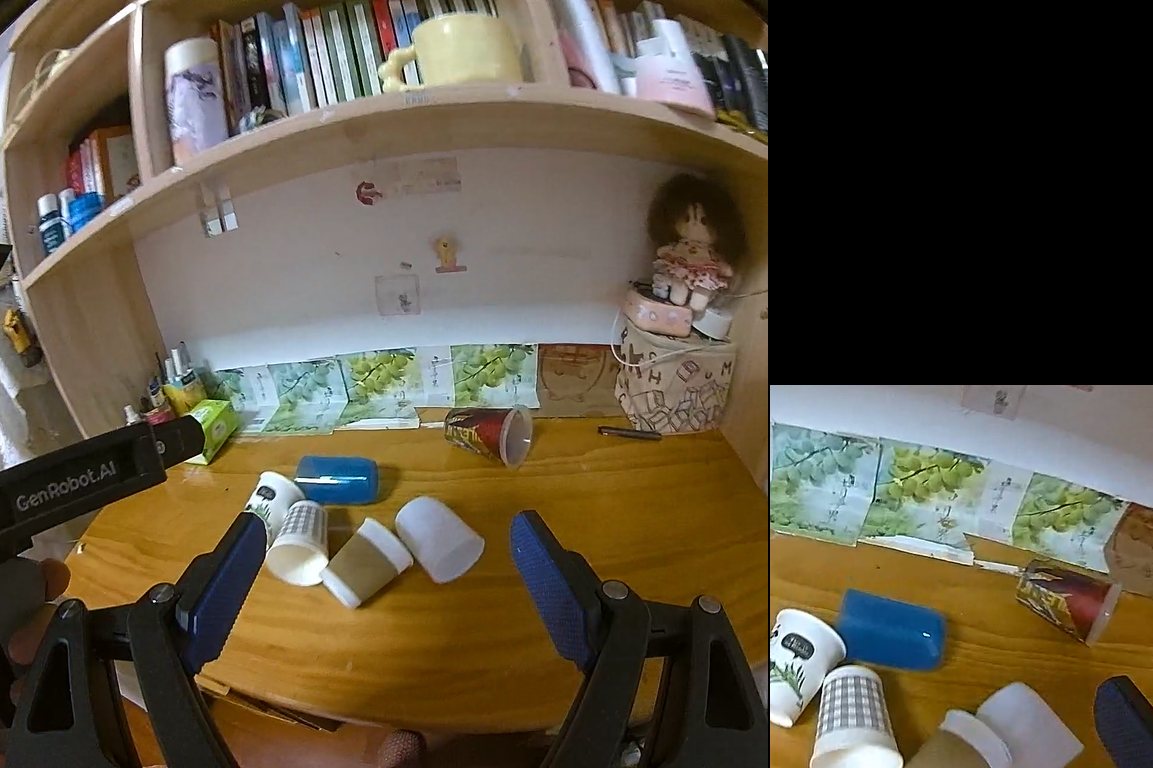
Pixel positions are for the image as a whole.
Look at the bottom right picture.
Measured end to end, the blue cup @ x=891, y=638 is approximately 11cm.
To fit around the blue cup @ x=891, y=638, the fingers should spread 6cm.
Side to side, the width of the red patterned cup @ x=1068, y=600 is about 6cm.
The estimated distance from the plain white cup @ x=1033, y=734 to the blue cup @ x=891, y=638 is 15cm.
